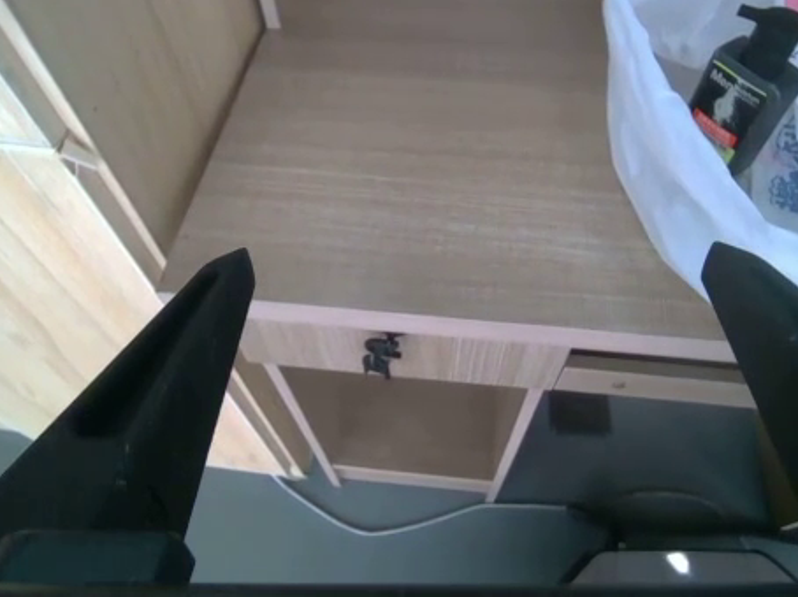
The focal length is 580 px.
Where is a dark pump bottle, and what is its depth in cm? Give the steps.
Location: (751, 85)
Edge pixels: (710, 60), (789, 106)
Apparent span = √((789 - 710)² + (106 - 60)²) = 91 px
Real span ≈ 6.6 cm
Depth = focal length · real span / apparent span = 580 · 6.6 / 91 = 42.1 cm
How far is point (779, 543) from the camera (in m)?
1.015
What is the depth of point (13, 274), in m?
0.488
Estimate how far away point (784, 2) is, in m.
0.464
